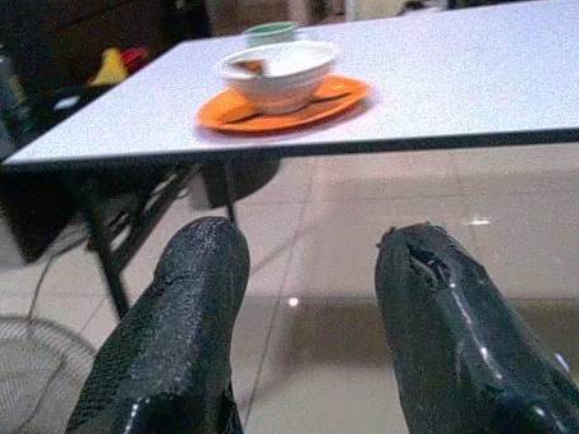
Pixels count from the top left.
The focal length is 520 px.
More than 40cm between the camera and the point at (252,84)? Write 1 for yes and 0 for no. 1
